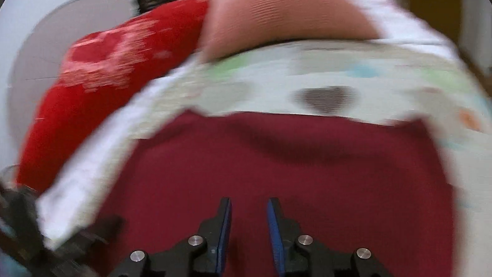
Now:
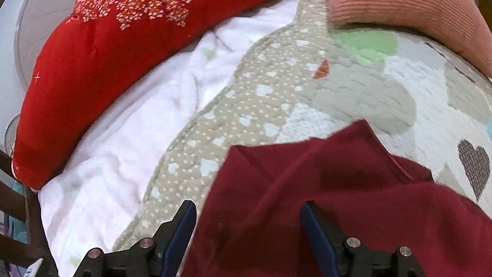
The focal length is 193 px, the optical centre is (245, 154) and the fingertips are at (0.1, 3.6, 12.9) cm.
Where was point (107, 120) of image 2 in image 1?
[79, 153]
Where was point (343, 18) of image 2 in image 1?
[212, 57]
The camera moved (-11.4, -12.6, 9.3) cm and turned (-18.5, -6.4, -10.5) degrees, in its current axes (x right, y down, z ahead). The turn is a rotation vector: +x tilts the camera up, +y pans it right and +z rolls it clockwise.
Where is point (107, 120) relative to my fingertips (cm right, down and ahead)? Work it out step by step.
Same point in image 1: (79, 153)
Lens distortion: too large to triangulate
Depth by eye: about 24.8 cm
Right of the camera: about -22.3 cm
Down from the camera: about -5.5 cm
Offset = (right, down, depth) - fingertips = (-22.3, -5.5, 24.8) - (0.1, 3.6, 12.9) = (-22.4, -9.1, 11.9) cm
Is that point where the fingertips would close? no
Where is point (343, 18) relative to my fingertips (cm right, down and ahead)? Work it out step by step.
Same point in image 1: (212, 57)
Lens distortion: too large to triangulate
Depth by eye: about 17.8 cm
Right of the camera: about 12.7 cm
Down from the camera: about -17.6 cm
Offset = (right, down, depth) - fingertips = (12.7, -17.6, 17.8) - (0.1, 3.6, 12.9) = (12.6, -21.2, 4.9) cm
Is that point where the fingertips would close? no
